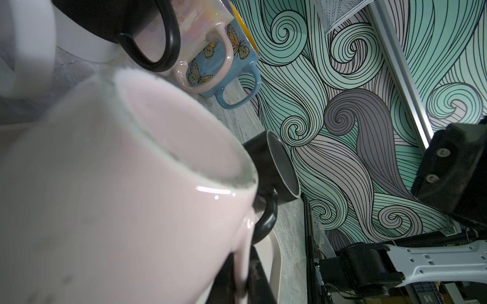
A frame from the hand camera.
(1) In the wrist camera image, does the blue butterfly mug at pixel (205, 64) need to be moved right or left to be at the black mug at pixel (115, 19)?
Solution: Left.
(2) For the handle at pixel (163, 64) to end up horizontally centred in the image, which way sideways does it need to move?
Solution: Right.
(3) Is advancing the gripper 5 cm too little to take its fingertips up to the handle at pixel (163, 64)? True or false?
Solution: True.
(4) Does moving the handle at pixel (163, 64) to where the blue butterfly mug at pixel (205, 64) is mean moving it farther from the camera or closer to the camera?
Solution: Farther.
